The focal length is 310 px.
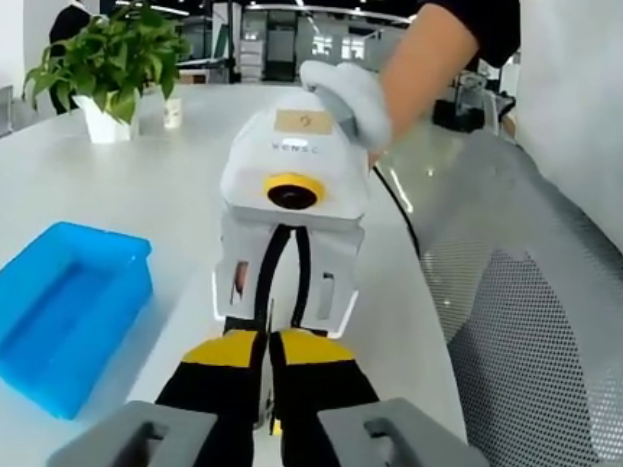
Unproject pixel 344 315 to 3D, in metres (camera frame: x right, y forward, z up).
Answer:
(0.019, 0.168, -0.046)

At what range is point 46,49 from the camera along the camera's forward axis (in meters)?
0.402

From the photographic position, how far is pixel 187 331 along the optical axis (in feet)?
0.737

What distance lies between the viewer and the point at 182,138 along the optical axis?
2.125 feet

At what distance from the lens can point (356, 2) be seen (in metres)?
4.481

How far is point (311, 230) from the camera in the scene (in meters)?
0.178

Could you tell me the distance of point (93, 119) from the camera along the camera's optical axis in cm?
54.1

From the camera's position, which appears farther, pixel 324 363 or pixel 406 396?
pixel 406 396

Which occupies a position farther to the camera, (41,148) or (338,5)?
(338,5)

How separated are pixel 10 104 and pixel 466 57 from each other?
276.2cm

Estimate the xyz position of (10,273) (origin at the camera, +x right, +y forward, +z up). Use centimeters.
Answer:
(-25.3, 16.6, -4.8)

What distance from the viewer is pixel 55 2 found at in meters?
1.555

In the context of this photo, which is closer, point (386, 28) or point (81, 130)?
point (81, 130)

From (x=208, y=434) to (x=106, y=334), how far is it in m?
0.181

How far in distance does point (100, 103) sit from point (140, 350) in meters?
0.522

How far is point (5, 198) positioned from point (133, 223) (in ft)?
0.977

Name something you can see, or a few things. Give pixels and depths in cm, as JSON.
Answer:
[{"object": "potted plant", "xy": [109, 62], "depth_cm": 43.5}, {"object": "container", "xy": [57, 310], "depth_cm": 20.0}]

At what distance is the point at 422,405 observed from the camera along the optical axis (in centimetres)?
19.1
